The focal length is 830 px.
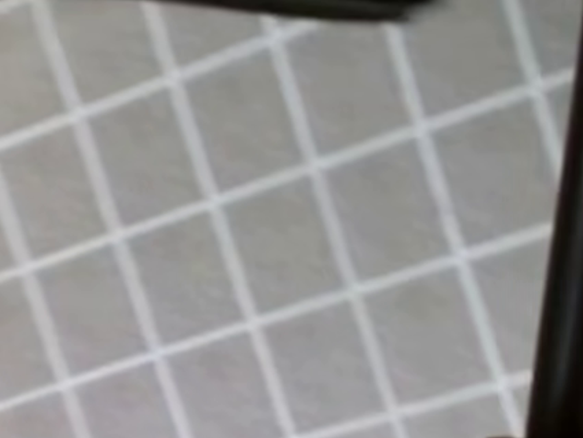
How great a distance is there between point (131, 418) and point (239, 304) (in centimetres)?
6.0

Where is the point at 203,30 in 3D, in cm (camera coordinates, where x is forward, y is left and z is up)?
(29.1, 3.0, 6.4)

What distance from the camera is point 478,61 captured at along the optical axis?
288mm

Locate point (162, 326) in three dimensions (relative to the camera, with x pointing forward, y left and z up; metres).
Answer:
(0.300, 0.047, -0.039)

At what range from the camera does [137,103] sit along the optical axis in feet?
0.966

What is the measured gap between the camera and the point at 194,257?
0.298 meters

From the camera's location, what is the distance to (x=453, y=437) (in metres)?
0.295

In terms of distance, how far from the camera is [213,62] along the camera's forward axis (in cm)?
29.2

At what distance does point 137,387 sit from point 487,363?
4.92 inches

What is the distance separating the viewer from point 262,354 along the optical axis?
29.8 centimetres

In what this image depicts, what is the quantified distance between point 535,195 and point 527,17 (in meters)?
0.058

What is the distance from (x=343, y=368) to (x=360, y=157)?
0.244ft

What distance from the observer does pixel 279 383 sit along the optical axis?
299 mm

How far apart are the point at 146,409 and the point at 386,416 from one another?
0.287ft

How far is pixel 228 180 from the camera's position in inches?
11.61

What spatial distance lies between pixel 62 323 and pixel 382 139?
133 mm

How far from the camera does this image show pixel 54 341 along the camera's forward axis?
30.2 cm

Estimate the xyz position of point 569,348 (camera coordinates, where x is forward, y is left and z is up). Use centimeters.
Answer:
(9.9, -3.2, -1.5)
